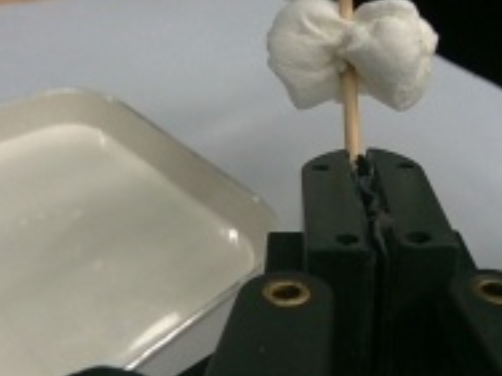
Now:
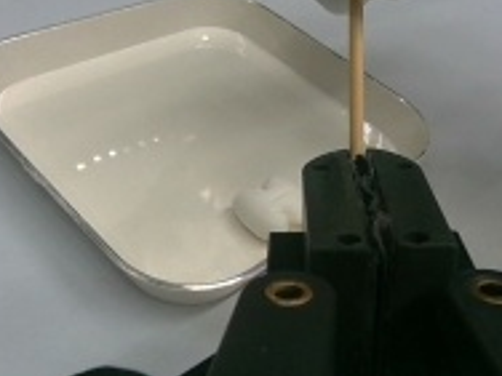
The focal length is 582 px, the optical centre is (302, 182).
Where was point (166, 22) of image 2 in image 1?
[21, 122]
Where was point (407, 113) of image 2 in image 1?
[261, 212]
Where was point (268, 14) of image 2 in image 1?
[128, 112]
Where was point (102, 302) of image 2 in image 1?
out of view
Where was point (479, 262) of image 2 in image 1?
hidden
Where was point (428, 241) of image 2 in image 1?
on the gripper
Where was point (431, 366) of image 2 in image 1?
on the gripper
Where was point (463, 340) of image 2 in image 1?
on the gripper
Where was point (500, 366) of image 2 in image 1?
on the gripper
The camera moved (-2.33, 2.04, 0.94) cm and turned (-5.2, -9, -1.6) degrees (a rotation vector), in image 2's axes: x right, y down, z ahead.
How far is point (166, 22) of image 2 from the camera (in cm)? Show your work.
Match in image 1: (21, 122)
Lens distortion: small
With the camera's turn undone = (21, 122) rotated by (5.2, 9, 1.6) degrees = (126, 67)
Shift in y = 67 − 22 = 45 px
Pixels from centre = 67 − 182 = -115 px
Depth = (focal length × move down − pixels from centre × move ahead) / shift = (582 × 2.04 − (-115) × 0.94) / 45 = (1187.28 − (-108.1)) / 45 = 1295.38 / 45 = 28.8 cm
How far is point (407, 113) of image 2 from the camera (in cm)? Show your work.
Match in image 1: (261, 212)
Lens distortion: small
With the camera's turn undone = (261, 212) rotated by (5.2, 9, 1.6) degrees = (353, 159)
Shift in x = 353 − 407 = -54 px
Pixels from centre = 353 − 302 = 51 px
Depth = (focal length × move right − pixels from centre × move ahead) / shift = (582 × (-2.33) − 51 × 0.94) / (-54) = (-1356.06 − 47.94) / (-54) = -1404 / (-54) = 26.0 cm
